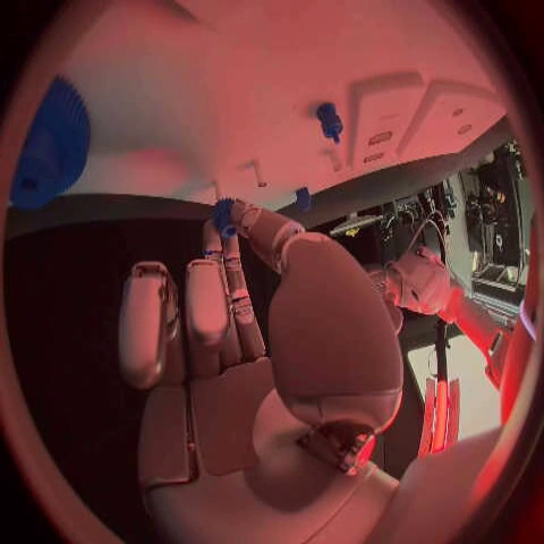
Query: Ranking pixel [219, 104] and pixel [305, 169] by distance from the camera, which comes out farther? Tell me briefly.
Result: Pixel [305, 169] is farther.
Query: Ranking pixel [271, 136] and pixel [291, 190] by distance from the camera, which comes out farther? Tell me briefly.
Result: Pixel [291, 190] is farther.
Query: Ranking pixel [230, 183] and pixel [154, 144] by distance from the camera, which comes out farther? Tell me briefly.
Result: Pixel [230, 183] is farther.
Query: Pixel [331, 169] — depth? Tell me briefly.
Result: Maybe 6.5 inches.
